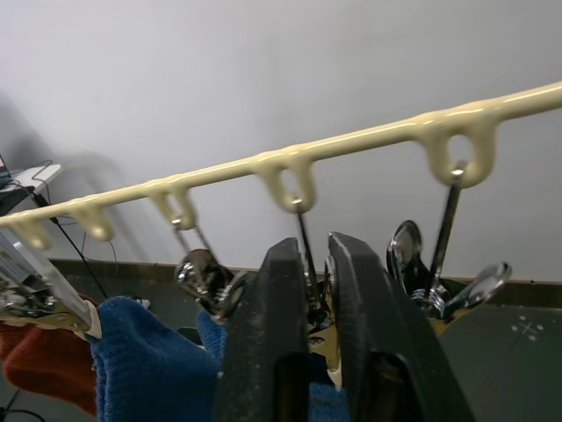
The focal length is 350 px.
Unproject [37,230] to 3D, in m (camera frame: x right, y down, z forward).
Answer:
(-0.100, 0.008, 0.139)

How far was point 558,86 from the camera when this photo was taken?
77 millimetres

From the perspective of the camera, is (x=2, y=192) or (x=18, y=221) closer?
(x=18, y=221)

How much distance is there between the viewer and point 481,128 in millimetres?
89

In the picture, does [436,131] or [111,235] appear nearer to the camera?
[436,131]

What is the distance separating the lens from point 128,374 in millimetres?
150

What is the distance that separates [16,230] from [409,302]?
5.88 inches

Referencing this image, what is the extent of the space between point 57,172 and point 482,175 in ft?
3.83

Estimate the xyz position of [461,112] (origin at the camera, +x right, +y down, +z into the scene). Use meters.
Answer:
(0.048, -0.026, 0.089)

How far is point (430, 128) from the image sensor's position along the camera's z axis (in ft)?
0.29

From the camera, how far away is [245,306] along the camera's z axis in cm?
7.1

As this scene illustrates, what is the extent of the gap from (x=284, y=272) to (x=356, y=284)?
0.02 metres

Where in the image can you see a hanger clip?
[309,263]

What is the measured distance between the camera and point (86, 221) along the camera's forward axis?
131 mm

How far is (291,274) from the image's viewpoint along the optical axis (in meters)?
0.08

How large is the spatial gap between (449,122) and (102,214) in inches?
4.73

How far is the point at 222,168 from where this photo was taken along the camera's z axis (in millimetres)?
109
